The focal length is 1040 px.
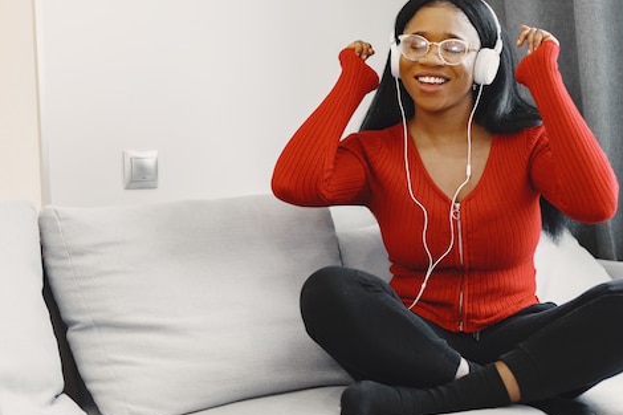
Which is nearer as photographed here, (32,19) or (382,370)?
(382,370)

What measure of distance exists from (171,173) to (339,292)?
2.43 ft

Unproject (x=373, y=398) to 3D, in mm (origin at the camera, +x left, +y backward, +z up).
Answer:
(-98, -1653, -304)

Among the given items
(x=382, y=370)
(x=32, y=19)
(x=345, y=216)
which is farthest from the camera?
(x=345, y=216)

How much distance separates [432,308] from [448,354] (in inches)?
8.2

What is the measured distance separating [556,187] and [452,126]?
261 millimetres

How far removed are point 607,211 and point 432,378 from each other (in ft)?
1.45

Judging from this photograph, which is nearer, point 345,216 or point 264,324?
point 264,324

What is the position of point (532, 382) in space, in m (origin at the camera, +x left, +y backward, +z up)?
(-0.36, -1.70, -0.29)

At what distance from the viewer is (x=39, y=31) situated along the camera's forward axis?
6.88 feet

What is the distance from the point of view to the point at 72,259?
181 centimetres

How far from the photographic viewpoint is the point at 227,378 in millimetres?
1802

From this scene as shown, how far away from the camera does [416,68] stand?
6.47ft

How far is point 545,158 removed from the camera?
191 centimetres

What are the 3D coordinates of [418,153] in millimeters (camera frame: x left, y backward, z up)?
(-207, -2011, 105)

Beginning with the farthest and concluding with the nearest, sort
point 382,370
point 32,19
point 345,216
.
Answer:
point 345,216 > point 32,19 > point 382,370

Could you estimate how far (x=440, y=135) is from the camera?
6.69ft

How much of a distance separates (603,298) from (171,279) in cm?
74

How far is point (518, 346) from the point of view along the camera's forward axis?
1.74 meters

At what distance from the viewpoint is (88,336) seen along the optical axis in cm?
178

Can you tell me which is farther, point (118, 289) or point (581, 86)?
point (581, 86)

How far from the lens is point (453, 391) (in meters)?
1.71

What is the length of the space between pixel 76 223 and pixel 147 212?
135 mm
